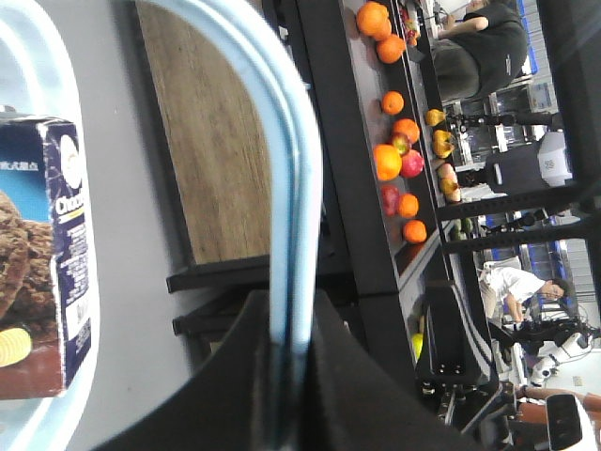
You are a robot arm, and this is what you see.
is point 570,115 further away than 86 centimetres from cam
Yes.
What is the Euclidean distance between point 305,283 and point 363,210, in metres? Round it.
0.99 metres.
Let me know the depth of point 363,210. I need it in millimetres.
1076 millimetres.
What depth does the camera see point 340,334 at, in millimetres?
90 millimetres.
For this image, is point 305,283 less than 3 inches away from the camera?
No.
